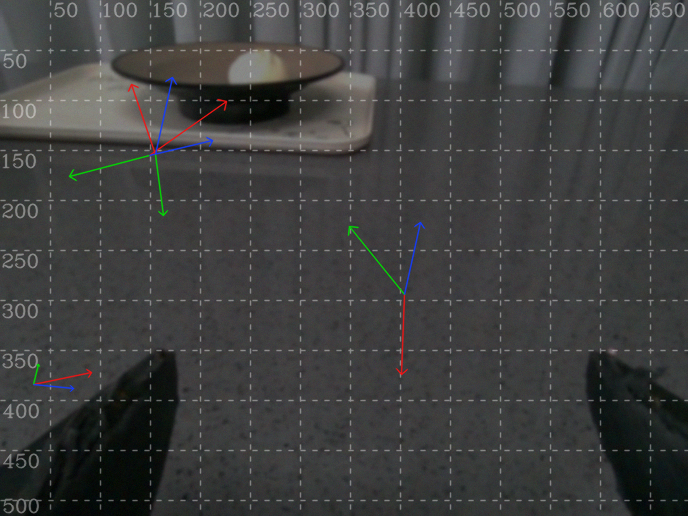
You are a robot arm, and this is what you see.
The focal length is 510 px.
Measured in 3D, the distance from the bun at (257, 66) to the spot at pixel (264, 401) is 0.363 metres.
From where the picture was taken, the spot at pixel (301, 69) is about 0.510 metres away.
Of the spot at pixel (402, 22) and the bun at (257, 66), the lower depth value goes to the bun at (257, 66).
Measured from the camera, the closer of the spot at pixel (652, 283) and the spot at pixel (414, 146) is the spot at pixel (652, 283).
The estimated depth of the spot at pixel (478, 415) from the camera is 0.189 metres.
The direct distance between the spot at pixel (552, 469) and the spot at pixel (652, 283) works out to 0.152 metres.
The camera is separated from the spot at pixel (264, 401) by 0.190 metres.
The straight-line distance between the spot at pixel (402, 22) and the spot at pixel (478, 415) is 0.591 metres.
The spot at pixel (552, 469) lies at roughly 0.169 metres from the camera.
